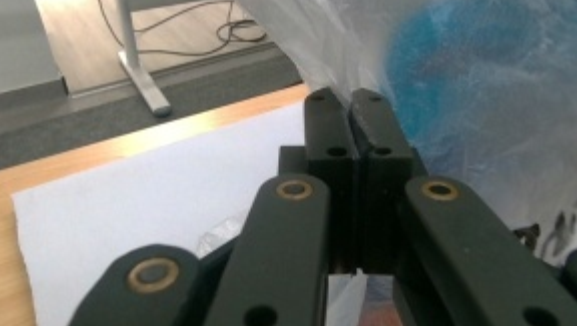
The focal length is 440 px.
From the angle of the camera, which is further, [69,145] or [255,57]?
[255,57]

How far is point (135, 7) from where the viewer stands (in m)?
1.682

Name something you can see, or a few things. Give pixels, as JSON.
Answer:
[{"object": "film", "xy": [509, 65]}]

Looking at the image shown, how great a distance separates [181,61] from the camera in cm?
194.8

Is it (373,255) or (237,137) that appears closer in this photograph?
(373,255)

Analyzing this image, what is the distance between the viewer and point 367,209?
86 mm

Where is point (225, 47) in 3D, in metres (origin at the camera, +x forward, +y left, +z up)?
(2.083, 0.302, 0.561)

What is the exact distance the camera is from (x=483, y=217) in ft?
0.224

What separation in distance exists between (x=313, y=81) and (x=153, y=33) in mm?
2201

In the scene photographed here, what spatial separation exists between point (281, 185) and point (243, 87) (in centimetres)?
177.3

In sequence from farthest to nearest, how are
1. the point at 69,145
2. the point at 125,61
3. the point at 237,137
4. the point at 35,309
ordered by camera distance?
the point at 125,61
the point at 69,145
the point at 237,137
the point at 35,309

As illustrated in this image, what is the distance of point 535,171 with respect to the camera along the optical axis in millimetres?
138

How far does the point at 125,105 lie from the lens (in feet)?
5.409

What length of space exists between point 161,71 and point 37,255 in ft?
5.249

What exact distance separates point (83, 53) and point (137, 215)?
1.761 metres

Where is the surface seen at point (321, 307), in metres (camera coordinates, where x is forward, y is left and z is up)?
(0.056, -0.004, -0.018)

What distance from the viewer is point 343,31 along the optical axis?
0.117m

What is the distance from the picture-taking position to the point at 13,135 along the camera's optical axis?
147.4 centimetres
